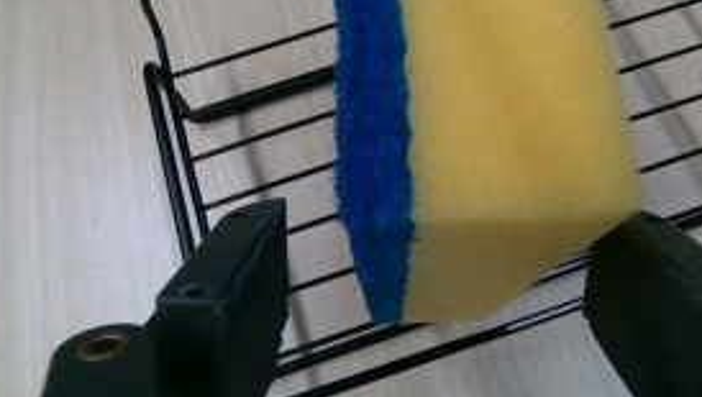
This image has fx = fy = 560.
### Check whether the camera can see a sponge.
yes

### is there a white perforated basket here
no

### How far off is the spot at pixel 562,239 from whoever took this picture? Answer in centimetres. Write numbers in words.
six centimetres

